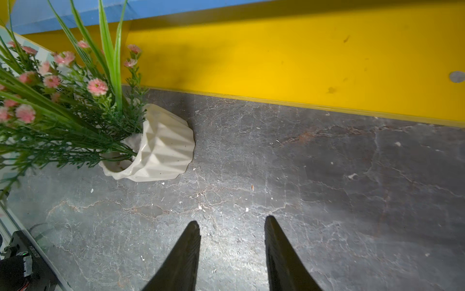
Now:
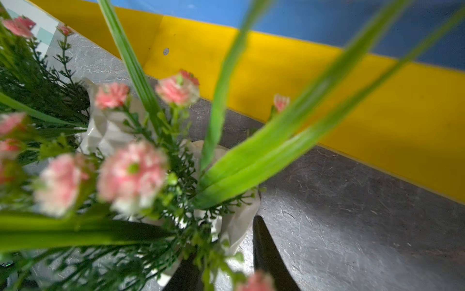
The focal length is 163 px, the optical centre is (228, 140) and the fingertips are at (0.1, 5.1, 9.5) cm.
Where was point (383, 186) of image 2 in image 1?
[261, 110]
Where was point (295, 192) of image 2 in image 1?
[214, 131]
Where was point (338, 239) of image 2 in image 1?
[241, 151]
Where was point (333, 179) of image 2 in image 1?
[234, 115]
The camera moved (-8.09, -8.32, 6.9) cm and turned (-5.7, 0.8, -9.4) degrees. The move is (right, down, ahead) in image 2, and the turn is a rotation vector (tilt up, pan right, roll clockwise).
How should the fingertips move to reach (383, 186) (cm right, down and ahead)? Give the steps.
Match in image 1: (261, 110)
Lens distortion: small
Without the rotation = (261, 110) rotated by (5.7, -0.8, 9.4) degrees = (265, 99)
Shift in x = 265 - 383 = -118 px
Pixels from centre = 265 - 228 = 37 px
Depth = (focal length * move right - pixels from centre * move ahead) / shift = (163 * (-8.09) - 37 * 6.9) / (-118) = (-1318.67 - 255.3) / (-118) = -1573.97 / (-118) = 13.3 cm
Right of the camera ≈ 12.7 cm
Down from the camera ≈ 3.5 cm
From the fingertips = (right, down, depth) - fingertips = (12.7, 3.5, 13.3) - (0.1, 5.1, 9.5) = (12.6, -1.6, 3.8) cm
If I closed now, would that point be between the fingertips? no
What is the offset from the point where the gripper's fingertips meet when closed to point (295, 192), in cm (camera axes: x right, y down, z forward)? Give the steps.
Match in image 1: (214, 131)
Lens distortion: small
Without the rotation = (214, 131) rotated by (5.7, -0.8, 9.4) degrees = (215, 112)
Shift in x = 215 - 295 = -80 px
Pixels from centre = 215 - 228 = -13 px
Depth = (focal length * move right - pixels from centre * move ahead) / shift = (163 * (-8.09) - (-13) * 6.9) / (-80) = (-1318.67 - (-89.7)) / (-80) = -1228.97 / (-80) = 15.4 cm
Right of the camera ≈ 6.3 cm
Down from the camera ≈ 4.5 cm
From the fingertips = (right, down, depth) - fingertips = (6.3, 4.5, 15.4) - (0.1, 5.1, 9.5) = (6.2, -0.6, 5.9) cm
If I closed now, would that point be between the fingertips? no
